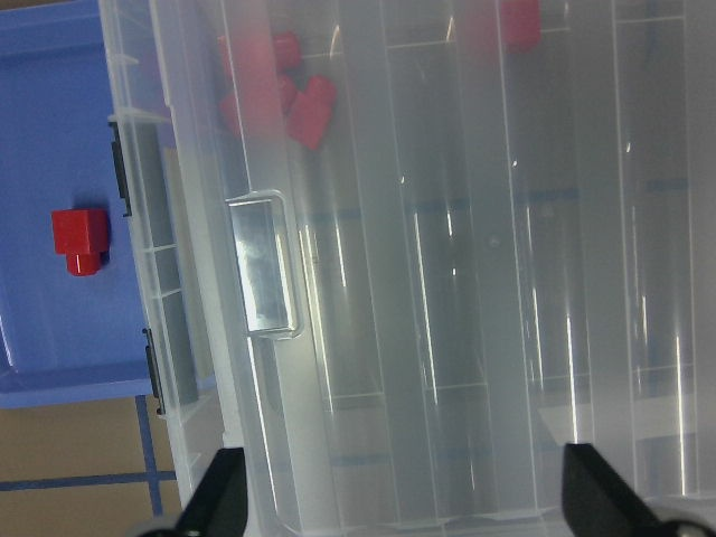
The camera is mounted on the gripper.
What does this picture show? It shows a clear ribbed plastic container with red pieces visible through it, next to a blue tray with a red block in it.
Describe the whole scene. A clear plastic container with a ribbed surface fills most of the view, and several red pieces can be seen through it. To its left is a blue tray holding a single red block. Two dark gripper fingers show at the bottom edge.
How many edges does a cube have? A cube has twelve edges.
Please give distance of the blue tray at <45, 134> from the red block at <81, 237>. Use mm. 100mm
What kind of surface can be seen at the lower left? It is a brown surface marked with dark blue lines.
